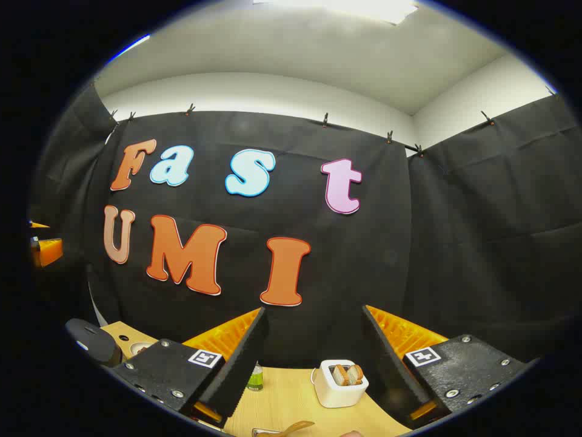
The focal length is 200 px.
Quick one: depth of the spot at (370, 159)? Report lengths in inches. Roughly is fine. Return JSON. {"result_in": 40}
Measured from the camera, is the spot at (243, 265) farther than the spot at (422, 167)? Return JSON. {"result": false}
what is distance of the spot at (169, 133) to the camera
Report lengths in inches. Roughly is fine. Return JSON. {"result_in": 32}
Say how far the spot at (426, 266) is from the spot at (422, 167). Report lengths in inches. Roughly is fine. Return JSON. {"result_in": 31}
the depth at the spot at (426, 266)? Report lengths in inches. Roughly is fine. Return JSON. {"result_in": 29}
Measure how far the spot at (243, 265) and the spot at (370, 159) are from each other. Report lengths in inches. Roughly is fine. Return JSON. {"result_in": 36}
